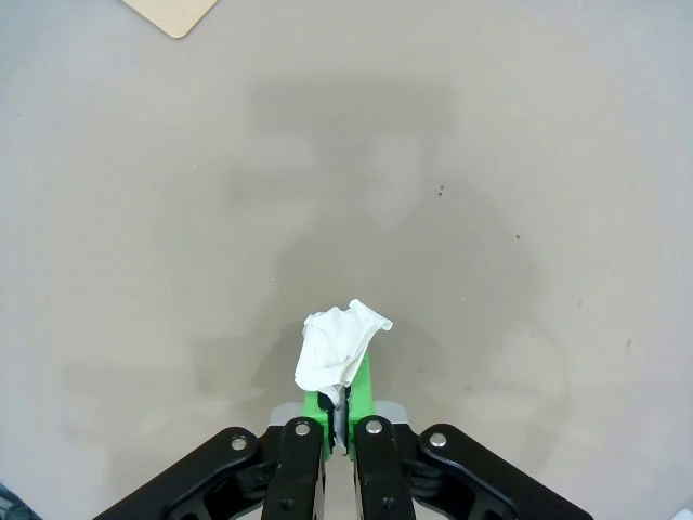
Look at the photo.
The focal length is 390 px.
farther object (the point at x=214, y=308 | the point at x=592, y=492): point at x=592, y=492
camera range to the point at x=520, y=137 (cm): 14.1
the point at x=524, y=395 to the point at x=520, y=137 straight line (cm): 11.5
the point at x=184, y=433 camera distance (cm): 17.3
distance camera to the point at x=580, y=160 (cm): 14.2
